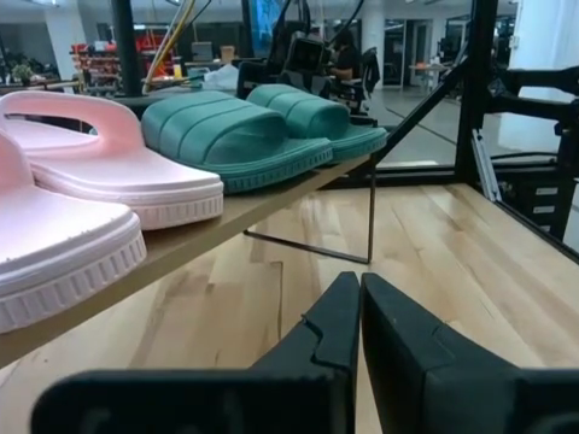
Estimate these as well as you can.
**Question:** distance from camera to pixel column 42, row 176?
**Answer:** 282 millimeters.

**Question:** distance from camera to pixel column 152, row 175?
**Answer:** 277 millimeters.

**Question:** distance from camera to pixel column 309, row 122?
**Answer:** 412 millimeters.

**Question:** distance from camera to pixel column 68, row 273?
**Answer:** 181 millimeters.

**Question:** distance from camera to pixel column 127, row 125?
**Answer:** 343 millimeters.

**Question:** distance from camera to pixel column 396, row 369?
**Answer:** 69 millimeters.

